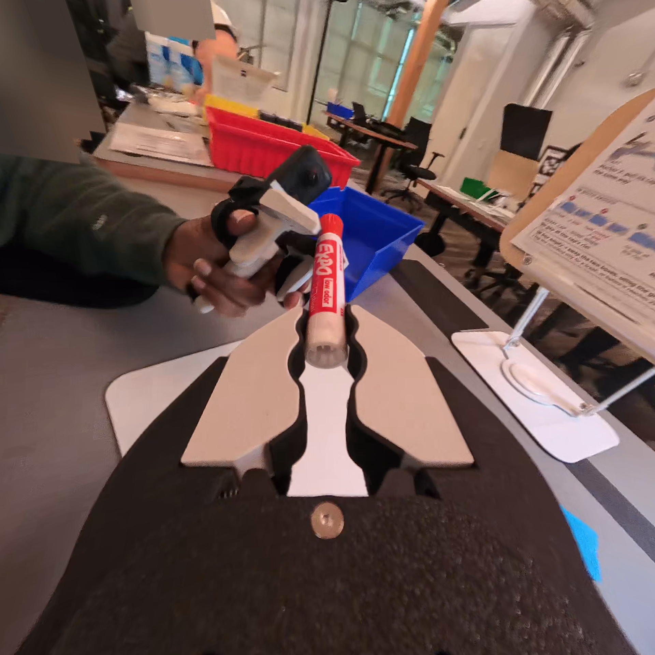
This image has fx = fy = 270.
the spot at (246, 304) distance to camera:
24.6cm
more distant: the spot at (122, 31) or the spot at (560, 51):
the spot at (560, 51)
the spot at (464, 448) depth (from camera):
6.6cm
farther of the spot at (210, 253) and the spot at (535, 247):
the spot at (535, 247)
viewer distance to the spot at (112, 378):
25.9cm
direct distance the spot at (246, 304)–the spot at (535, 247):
39.0cm
